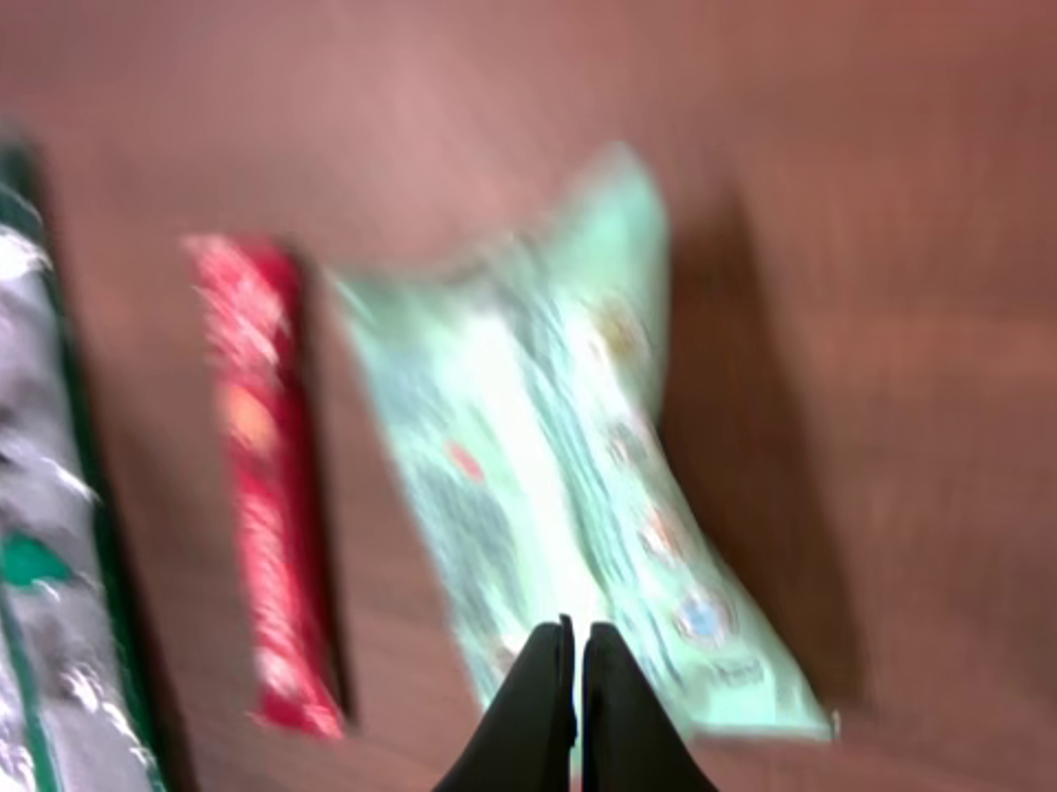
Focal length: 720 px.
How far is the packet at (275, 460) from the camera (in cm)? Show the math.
Physical span ≈ 15.6 cm
Opposite edges: (240, 240), (319, 736)
Span in the image = √((319 − 240)² + (736 − 240)²) = 502 px
Distance from the camera = focal length × physical span / span in the image = 720 × 15.6 / 502 = 22.4 cm
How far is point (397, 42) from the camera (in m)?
0.182
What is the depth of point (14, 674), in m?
0.298
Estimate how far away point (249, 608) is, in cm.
24.4
